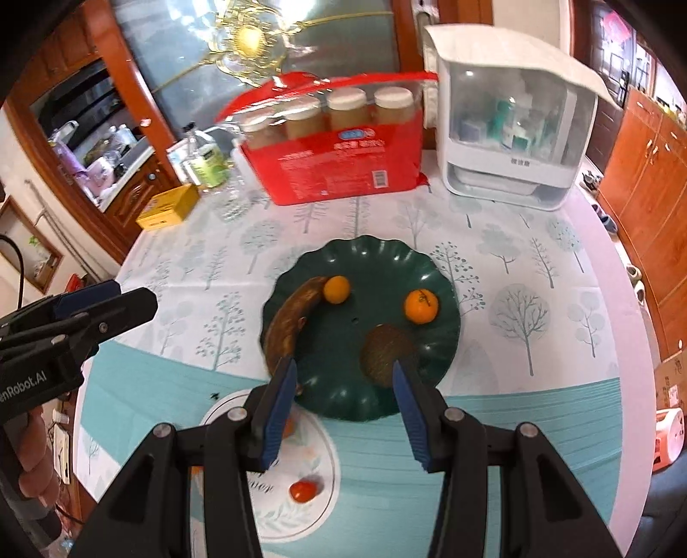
[request] For this image, determine the depth of point (214, 89). Roughly is fine. Answer in a sentence.
[reply] The range from the camera to point (214, 89) is 0.42 meters.
[request] For this image, determine the depth of point (253, 293). Roughly is fine. Answer in a sentence.
[reply] The range from the camera to point (253, 293) is 0.38 meters.
[request] For this image, determine the depth of point (478, 401). Roughly is fine. Answer in a sentence.
[reply] The range from the camera to point (478, 401) is 0.25 meters.
[request] For this image, determine the depth of point (315, 330). Roughly is fine. Answer in a sentence.
[reply] The range from the camera to point (315, 330) is 0.32 meters.
[request] For this image, determine the depth of point (422, 277). Roughly is fine. Answer in a sentence.
[reply] The range from the camera to point (422, 277) is 0.32 meters.
[request] For this image, determine the depth of point (221, 145). Roughly is fine. Answer in a sentence.
[reply] The range from the camera to point (221, 145) is 0.49 meters.
